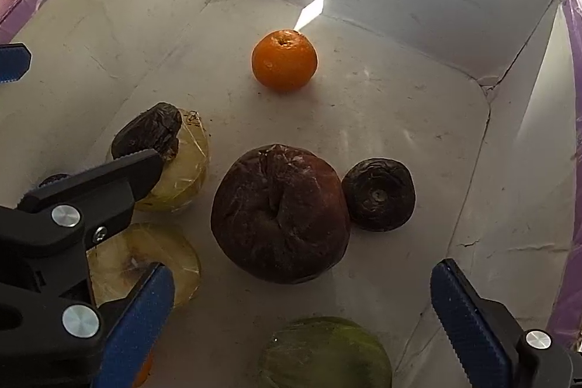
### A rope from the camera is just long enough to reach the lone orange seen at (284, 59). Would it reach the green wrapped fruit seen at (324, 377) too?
yes

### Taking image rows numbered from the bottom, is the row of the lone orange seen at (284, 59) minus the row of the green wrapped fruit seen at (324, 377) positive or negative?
positive

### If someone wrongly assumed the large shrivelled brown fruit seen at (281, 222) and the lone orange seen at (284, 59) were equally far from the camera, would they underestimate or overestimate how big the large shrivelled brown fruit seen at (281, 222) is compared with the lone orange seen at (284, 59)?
overestimate

